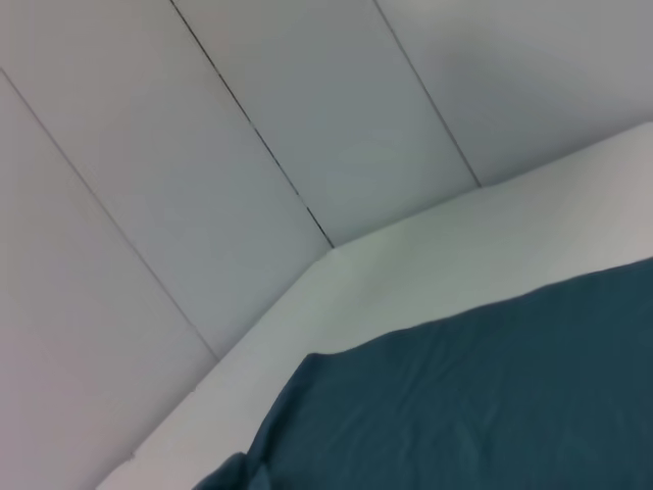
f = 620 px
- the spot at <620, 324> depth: 19.2 inches
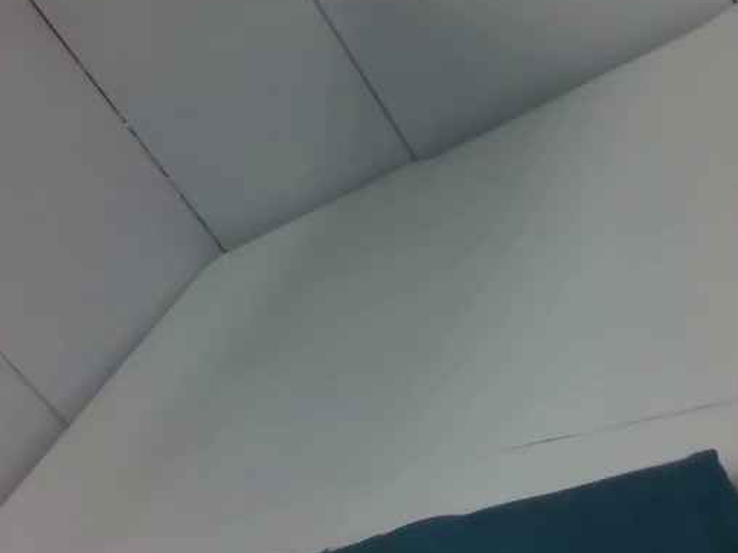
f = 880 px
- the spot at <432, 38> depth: 40.1 inches
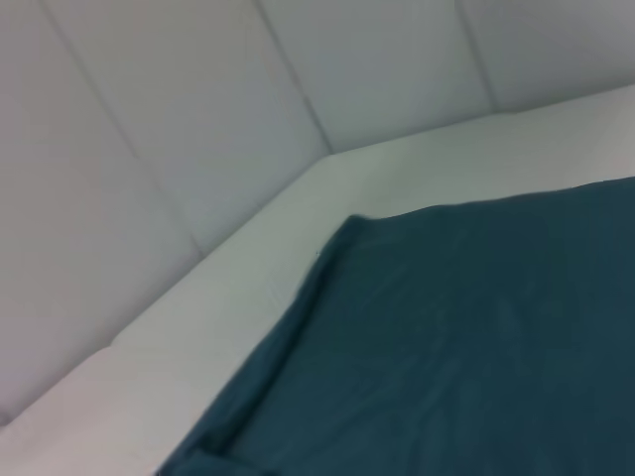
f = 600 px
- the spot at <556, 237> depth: 22.3 inches
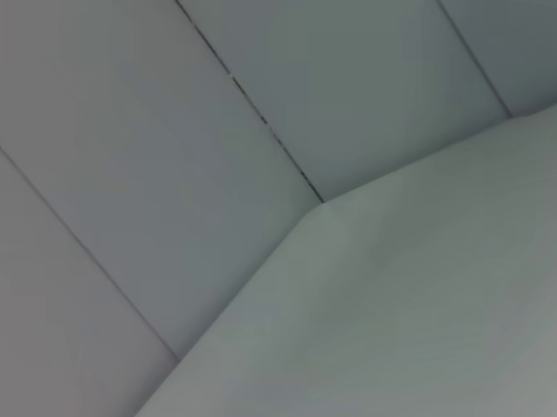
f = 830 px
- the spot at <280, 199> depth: 51.2 inches
